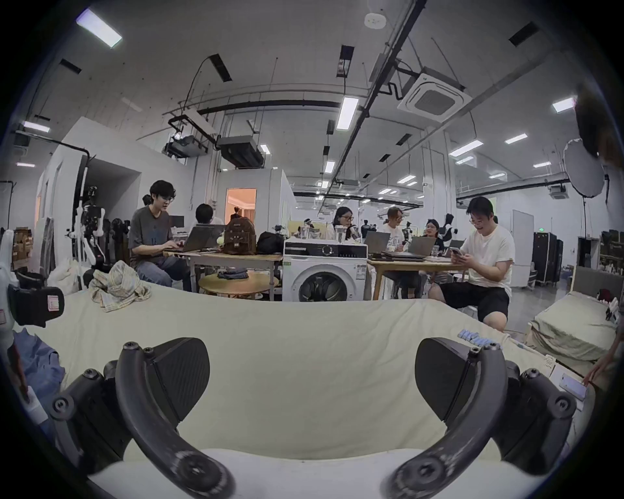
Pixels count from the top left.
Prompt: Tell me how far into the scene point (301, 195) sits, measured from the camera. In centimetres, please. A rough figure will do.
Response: 746 cm

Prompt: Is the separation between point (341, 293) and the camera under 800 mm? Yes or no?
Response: No

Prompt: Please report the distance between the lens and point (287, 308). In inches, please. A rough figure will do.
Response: 31 in

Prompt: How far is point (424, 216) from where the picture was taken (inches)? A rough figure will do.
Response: 224 in

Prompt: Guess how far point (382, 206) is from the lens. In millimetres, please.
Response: 7470 mm

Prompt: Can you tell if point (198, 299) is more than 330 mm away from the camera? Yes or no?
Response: Yes

